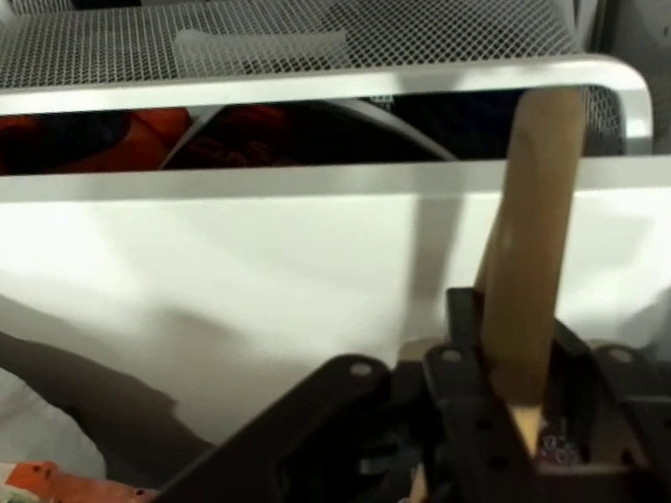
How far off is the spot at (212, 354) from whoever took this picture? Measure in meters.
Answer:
It's 0.378 m away.
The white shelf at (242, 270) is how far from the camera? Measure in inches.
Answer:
It's 11.3 in away.
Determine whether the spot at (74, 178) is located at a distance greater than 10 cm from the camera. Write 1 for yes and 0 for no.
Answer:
1
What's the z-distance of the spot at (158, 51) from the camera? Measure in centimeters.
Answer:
The depth is 37.2 cm.
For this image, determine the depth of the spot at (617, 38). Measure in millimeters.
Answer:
Close to 369 mm.
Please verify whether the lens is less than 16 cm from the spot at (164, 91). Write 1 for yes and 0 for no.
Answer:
0
